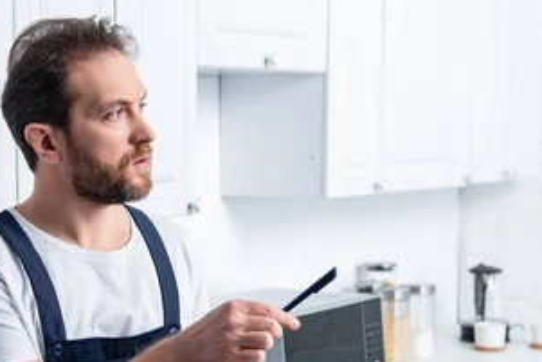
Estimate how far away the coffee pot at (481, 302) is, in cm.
421.1
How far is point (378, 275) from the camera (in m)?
3.902
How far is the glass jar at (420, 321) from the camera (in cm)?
389.5
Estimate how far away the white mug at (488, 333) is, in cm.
397.7
